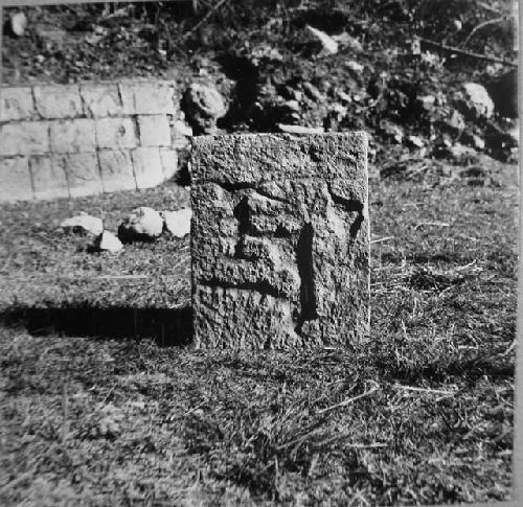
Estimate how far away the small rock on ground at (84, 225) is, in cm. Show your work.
Opposite edges: (62, 220), (103, 231)
True span ≈ 28.2 cm
Apparent span = √((103 − 62)² + (231 − 220)²) = 42 px
Focal length ≈ 550 px
Depth = focal length × true span / apparent span = 550 × 28.2 / 42 = 369.3 cm
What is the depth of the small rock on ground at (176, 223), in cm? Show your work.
Opposite edges: (180, 209), (180, 238)
True span ≈ 18.9 cm
Apparent span = 238 − 209 = 29 px
Depth = focal length × true span / apparent span = 550 × 18.9 / 29 = 358.4 cm
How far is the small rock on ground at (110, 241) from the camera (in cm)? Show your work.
Opposite edges: (94, 244), (123, 244)
True span ≈ 17.6 cm
Apparent span = 123 − 94 = 29 px
Depth = focal length × true span / apparent span = 550 × 17.6 / 29 = 333.8 cm
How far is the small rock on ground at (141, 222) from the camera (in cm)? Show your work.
Opposite edges: (117, 227), (165, 227)
True span ≈ 29.8 cm
Apparent span = 165 − 117 = 48 px
Depth = focal length × true span / apparent span = 550 × 29.8 / 48 = 341.5 cm
